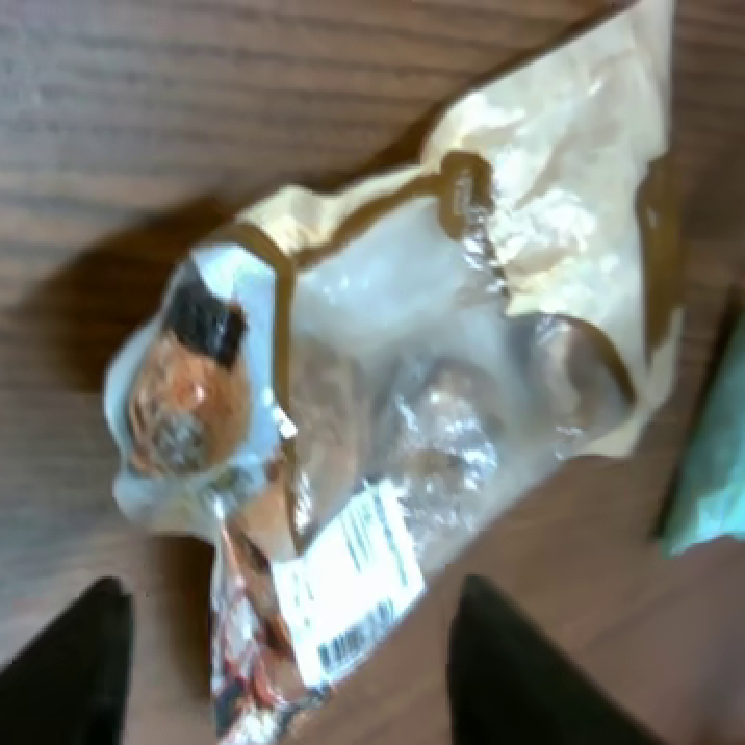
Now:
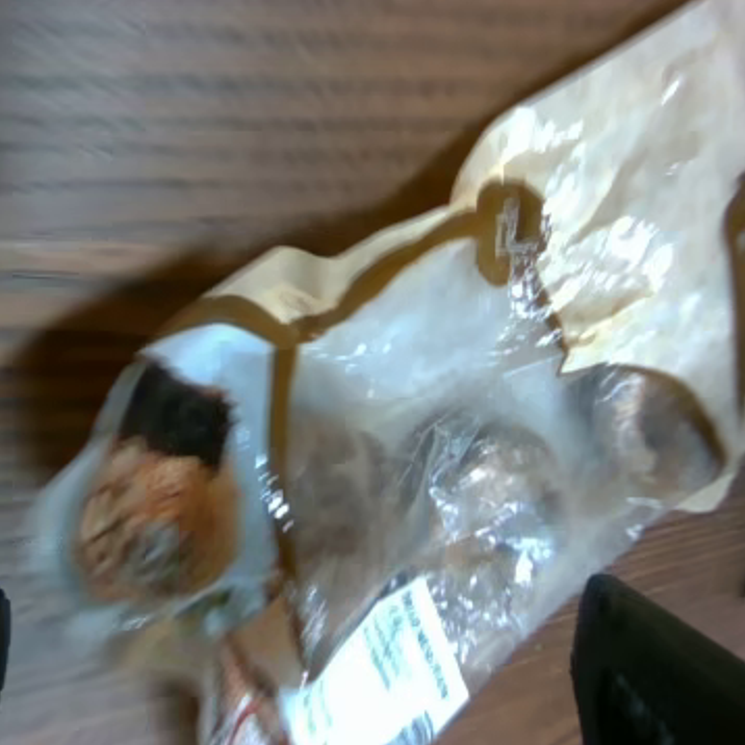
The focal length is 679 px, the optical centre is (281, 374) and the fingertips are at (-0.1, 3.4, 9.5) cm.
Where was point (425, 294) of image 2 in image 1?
[397, 241]
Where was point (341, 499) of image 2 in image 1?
[329, 400]
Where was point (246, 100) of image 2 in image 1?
[259, 71]
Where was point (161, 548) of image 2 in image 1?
[184, 432]
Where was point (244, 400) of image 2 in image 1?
[254, 312]
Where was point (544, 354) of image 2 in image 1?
[491, 299]
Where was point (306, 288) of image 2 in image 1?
[307, 222]
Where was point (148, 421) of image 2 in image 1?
[182, 319]
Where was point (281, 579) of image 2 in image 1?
[281, 462]
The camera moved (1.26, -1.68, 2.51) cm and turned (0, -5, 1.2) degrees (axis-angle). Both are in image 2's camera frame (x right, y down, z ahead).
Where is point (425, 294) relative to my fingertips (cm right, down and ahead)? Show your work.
Same point in image 1: (397, 241)
Lens distortion: small
With the camera's turn undone = (397, 241) rotated by (0, 5, -1.2) degrees = (456, 235)
Parallax in y = 235 - 294 = -59 px
Pixels from centre = 235 - 374 = -139 px
Depth = (focal length · move down - pixels from centre · move ahead) / parallax = (679 · (-1.68) - (-139) · 2.51) / (-59) = (-1140.72 - (-348.89)) / (-59) = -791.83 / (-59) = 13.4 cm
Right of the camera = (x - centre x) · depth / focal length = (425 - 281) · 13.4 / 679 = 2.8 cm
Down from the camera = (y - centre y) · depth / focal length = (294 - 374) · 13.4 / 679 = -1.6 cm
Offset = (right, down, depth) - fingertips = (2.8, -1.6, 13.4) - (-0.1, 3.4, 9.5) = (2.9, -5.0, 3.9) cm
Between the fingers? no
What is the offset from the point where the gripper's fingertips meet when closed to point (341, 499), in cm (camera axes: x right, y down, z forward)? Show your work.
Same point in image 1: (329, 400)
Lens distortion: small
With the camera's turn undone = (329, 400) rotated by (0, 5, -1.2) degrees = (390, 399)
Parallax in y = 399 - 499 = -100 px
Pixels from centre = 399 - 374 = 25 px
Depth = (focal length · move down - pixels from centre · move ahead) / parallax = (679 · (-1.68) - 25 · 2.51) / (-100) = (-1140.72 - 62.75) / (-100) = -1203.47 / (-100) = 12.0 cm
Right of the camera = (x - centre x) · depth / focal length = (341 - 281) · 12.0 / 679 = 1.1 cm
Down from the camera = (y - centre y) · depth / focal length = (499 - 374) · 12.0 / 679 = 2.2 cm
Offset = (right, down, depth) - fingertips = (1.1, 2.2, 12.0) - (-0.1, 3.4, 9.5) = (1.2, -1.2, 2.5) cm
Between the fingers? no
